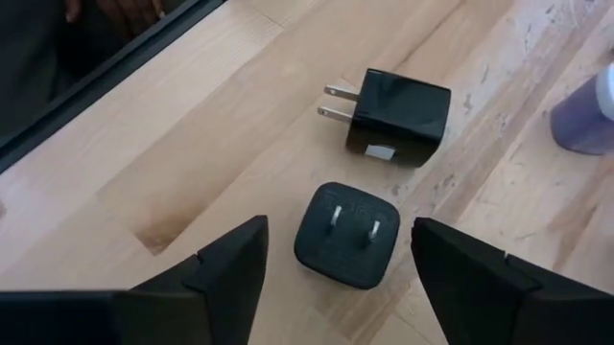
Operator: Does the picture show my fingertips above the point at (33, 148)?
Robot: No.
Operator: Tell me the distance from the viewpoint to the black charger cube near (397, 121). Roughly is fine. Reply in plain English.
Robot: I'd say 128 mm.
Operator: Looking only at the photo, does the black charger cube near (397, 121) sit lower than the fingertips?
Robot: No.
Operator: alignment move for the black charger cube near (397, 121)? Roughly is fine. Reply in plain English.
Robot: 26 mm to the right and 32 mm up, then it's aligned.
